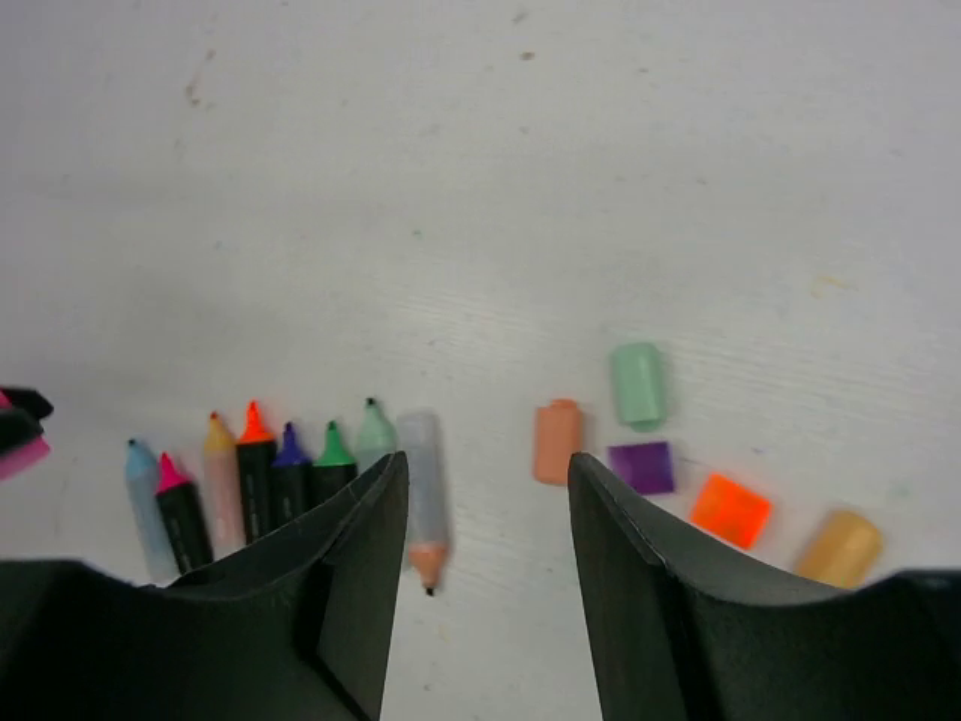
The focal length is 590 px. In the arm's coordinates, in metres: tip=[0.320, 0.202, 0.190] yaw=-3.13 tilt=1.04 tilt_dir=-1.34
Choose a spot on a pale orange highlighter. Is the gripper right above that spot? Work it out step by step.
Pale orange highlighter: at (559, 424)
Where the gripper would land: (606, 441)
Error right in the image ~ -0.021 m
Error up in the image ~ 0.008 m
Image right, in the arm's axes = (cos(yaw), sin(yaw)) = (cos(-3.13), sin(-3.13)) = (-1.000, -0.012)
Image up, in the arm's axes = (-sin(yaw), cos(yaw)) = (0.012, -1.000)
Move = error right * image right + error up * image up = -0.021 * (-1.000, -0.012) + 0.008 * (0.012, -1.000) = (0.021, -0.008) m
Goal = tip + move = (0.320, 0.202) + (0.021, -0.008) = (0.341, 0.194) m
Length of the move = sqrt(0.021**2 + (-0.008)**2) = 0.022 m
Lined up (within 0.02 m)? 0.022 >= 0.02, so no
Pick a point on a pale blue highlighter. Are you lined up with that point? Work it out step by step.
Pale blue highlighter: at (141, 461)
Where the gripper would land: (606, 441)
Error right in the image ~ -0.319 m
Error up in the image ~ -0.014 m
Image right, in the arm's axes = (cos(yaw), sin(yaw)) = (cos(-3.13), sin(-3.13)) = (-1.000, -0.012)
Image up, in the arm's axes = (-sin(yaw), cos(yaw)) = (0.012, -1.000)
Move = error right * image right + error up * image up = -0.319 * (-1.000, -0.012) + (-0.014) * (0.012, -1.000) = (0.319, 0.018) m
Goal = tip + move = (0.320, 0.202) + (0.319, 0.018) = (0.639, 0.220) m
Length of the move = sqrt(0.319**2 + 0.018**2) = 0.320 m
Lined up (within 0.02 m)? 0.320 >= 0.02, so no
